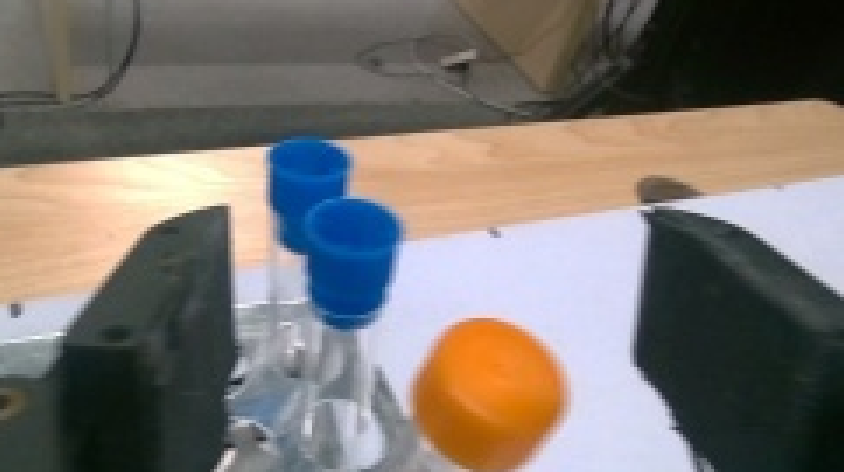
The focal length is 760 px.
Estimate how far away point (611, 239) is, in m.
0.36
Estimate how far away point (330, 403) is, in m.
0.16
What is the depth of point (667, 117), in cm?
51.2
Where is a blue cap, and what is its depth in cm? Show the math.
Pixel: (351, 225)
Endpoints: (353, 201), (353, 326)
Size in pixels = 326 - 201 = 125 px
Actual size: about 2.2 cm
Distance = focal length * actual size / size in pixels = 760 * 2.2 / 125 = 13.4 cm
